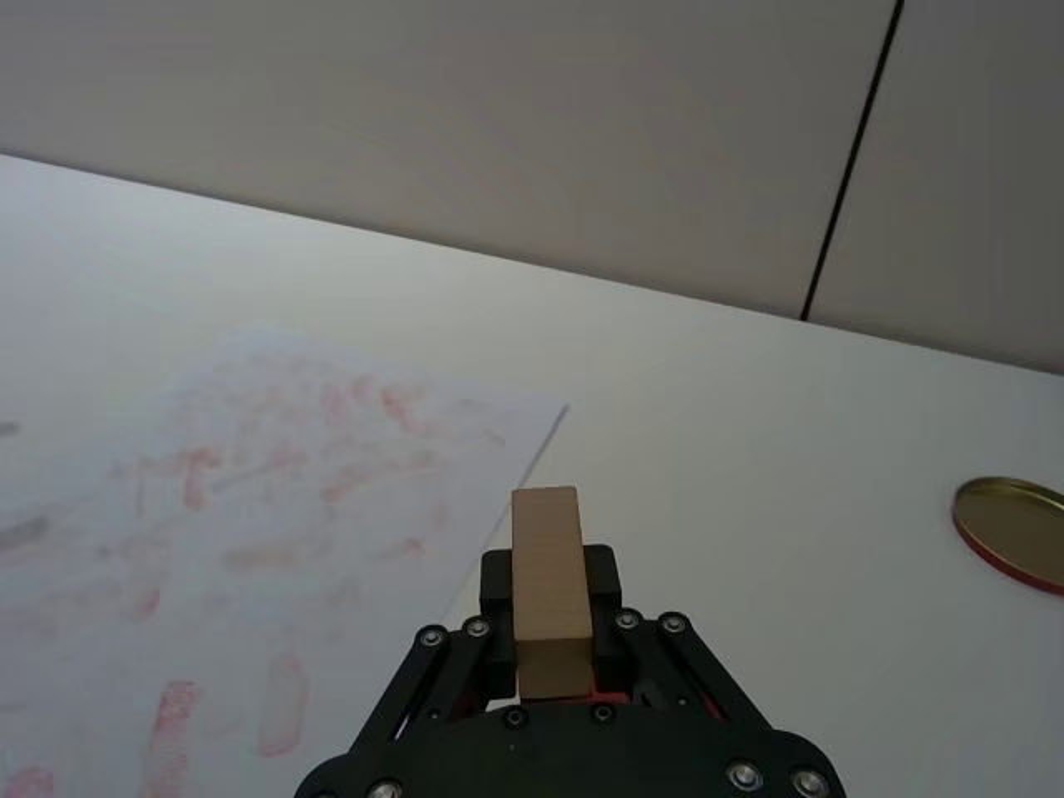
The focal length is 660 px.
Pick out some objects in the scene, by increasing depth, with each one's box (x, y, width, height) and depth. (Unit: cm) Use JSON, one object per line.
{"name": "stained white paper", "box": [0, 334, 564, 464], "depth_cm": 24.4}
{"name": "round metal lid", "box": [953, 477, 111, 118], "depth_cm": 28.8}

